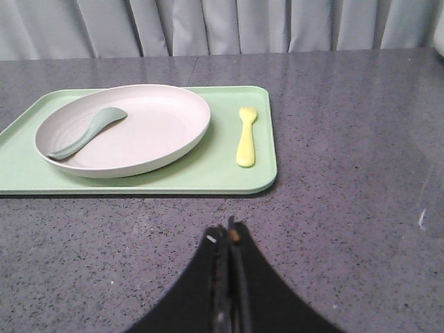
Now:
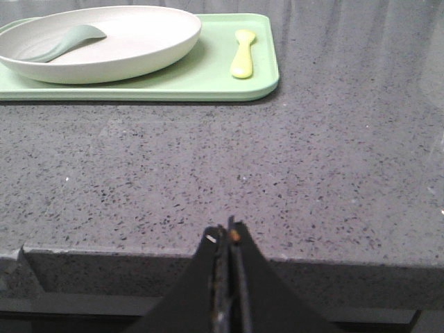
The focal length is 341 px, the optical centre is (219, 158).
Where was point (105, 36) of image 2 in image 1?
[126, 115]
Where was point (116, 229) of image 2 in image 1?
out of view
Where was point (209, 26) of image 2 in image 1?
[215, 98]
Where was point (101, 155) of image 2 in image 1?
[136, 256]
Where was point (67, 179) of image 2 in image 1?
[112, 282]
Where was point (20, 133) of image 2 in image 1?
[67, 231]
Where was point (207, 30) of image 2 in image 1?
[214, 103]
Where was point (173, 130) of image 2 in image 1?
[191, 227]
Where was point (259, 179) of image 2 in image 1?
hidden
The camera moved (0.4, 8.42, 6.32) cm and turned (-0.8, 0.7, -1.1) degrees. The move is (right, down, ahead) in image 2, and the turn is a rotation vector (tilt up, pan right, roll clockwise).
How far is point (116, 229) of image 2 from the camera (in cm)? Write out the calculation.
Same point in image 1: out of view, so can't triangulate
Depth by eye ≈ 18.6 cm
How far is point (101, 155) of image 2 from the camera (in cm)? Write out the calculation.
Same point in image 1: (136, 256)
Lens distortion: small
Without the rotation = (136, 256) rotated by (0.8, -0.7, 1.1) degrees = (130, 250)
Disparity in y = 250 - 155 = 95 px
Pixels from centre = 250 - 158 = 92 px
Depth = (focal length * move down - pixels from centre * move ahead) / disparity = (341 * 8.42 - 92 * 6.32) / 95 = (2871.22 - 581.44) / 95 = 2289.78 / 95 = 24.1 cm
